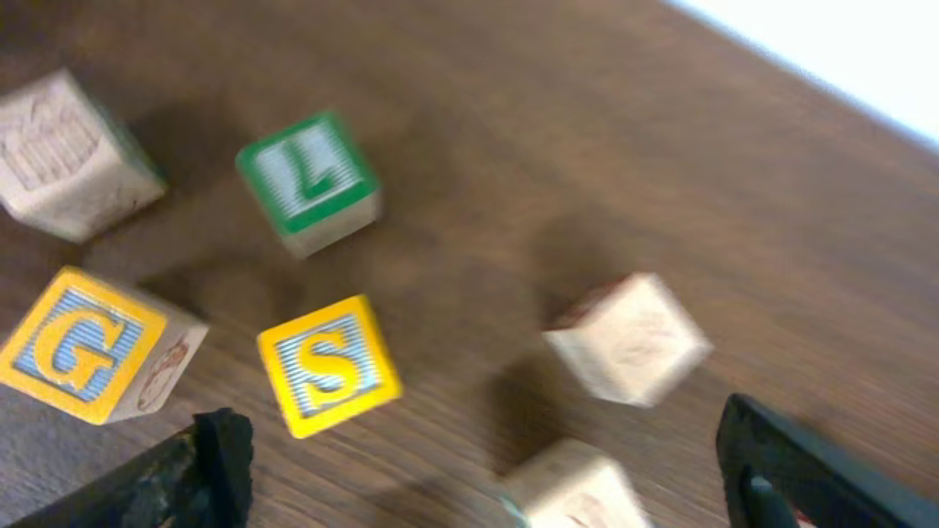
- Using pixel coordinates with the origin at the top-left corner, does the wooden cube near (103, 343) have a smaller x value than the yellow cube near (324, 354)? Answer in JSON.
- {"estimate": "yes"}
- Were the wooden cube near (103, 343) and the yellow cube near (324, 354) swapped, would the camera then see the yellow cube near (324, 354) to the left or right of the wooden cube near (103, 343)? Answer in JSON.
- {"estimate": "left"}
